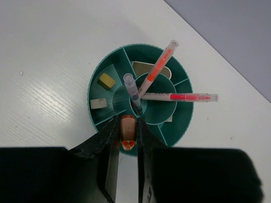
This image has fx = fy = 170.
Which of these two is further from the camera: the dark pen near x=132, y=89, the stubby orange marker near x=128, y=130?
The dark pen
Between the stubby orange marker near x=128, y=130 and the dark pen near x=132, y=89, what's the distance? Roughly is fine. Spell it out.
Four centimetres
How far does point x=164, y=22 lie from the point of view of this shot? Roughly is fine. Spell it out.
Thirty-four centimetres
Is it more than 40 centimetres from the camera to point x=206, y=18? True or false?
False
What's the range from the camera to point x=59, y=114? Roughly is fine. Spell it out.
Twenty-seven centimetres
